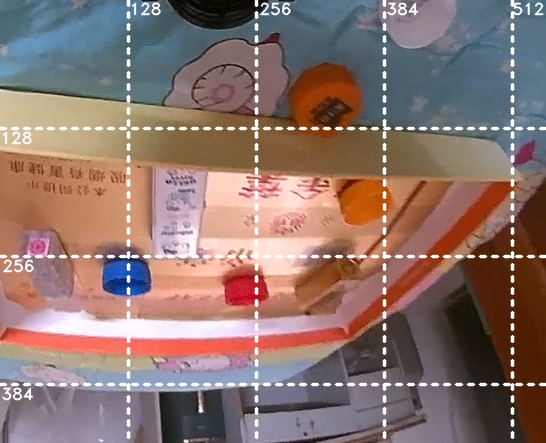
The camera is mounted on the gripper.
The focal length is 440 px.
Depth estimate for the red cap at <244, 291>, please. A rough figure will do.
301 millimeters
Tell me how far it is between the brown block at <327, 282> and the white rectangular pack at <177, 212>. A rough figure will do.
144 millimeters
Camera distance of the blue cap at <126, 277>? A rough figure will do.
249 millimeters
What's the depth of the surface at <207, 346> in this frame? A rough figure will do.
354 millimeters
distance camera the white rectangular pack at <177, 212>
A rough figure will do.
209 millimeters
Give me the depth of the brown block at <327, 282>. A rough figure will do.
315 millimeters
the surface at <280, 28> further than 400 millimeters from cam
no
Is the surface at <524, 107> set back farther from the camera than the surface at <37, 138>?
yes
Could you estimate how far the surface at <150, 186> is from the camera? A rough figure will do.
207 millimeters
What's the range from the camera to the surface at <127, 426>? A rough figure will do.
1851 millimeters
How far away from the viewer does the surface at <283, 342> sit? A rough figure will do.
379 millimeters
